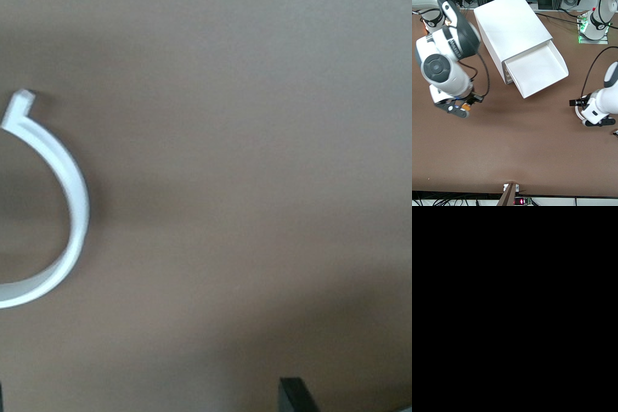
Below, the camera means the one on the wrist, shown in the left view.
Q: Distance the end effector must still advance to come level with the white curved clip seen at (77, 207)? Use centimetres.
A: about 18.9 centimeters
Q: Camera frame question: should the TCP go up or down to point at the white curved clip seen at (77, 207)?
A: up
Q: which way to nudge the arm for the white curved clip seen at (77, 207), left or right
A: left
